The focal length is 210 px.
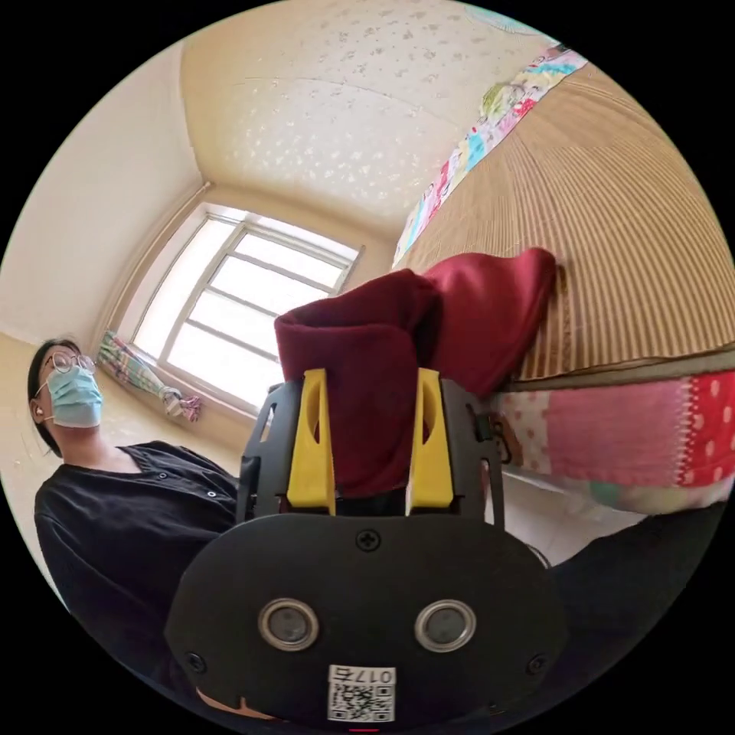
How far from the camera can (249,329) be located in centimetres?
183.4

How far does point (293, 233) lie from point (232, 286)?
832 mm

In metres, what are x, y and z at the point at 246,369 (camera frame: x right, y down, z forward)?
(-1.109, -0.052, 1.788)

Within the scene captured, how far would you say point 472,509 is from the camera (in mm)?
55

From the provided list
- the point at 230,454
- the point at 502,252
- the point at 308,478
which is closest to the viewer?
the point at 308,478

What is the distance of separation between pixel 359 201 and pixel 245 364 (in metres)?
1.830

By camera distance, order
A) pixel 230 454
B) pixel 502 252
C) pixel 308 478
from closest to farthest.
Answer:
pixel 308 478 → pixel 502 252 → pixel 230 454

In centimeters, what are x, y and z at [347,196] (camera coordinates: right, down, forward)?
(-17.5, -162.8, 155.8)

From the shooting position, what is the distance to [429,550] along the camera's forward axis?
0.041 meters

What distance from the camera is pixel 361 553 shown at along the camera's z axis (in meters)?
0.041

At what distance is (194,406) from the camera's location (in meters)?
1.455

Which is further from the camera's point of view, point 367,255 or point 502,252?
point 367,255

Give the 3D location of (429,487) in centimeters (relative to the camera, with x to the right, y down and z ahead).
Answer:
(2.0, 3.6, 6.2)

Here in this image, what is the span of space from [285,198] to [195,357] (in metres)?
1.875

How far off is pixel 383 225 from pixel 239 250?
1.548 metres

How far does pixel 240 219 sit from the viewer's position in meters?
1.799

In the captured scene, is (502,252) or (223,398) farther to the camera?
(223,398)

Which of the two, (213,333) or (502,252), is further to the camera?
(213,333)

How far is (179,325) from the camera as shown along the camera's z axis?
165.8 centimetres

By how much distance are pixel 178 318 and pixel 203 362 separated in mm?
599

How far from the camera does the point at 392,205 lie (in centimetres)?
152.1

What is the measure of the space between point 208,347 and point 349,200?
1.919 m

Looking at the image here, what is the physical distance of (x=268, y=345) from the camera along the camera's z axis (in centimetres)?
185.8
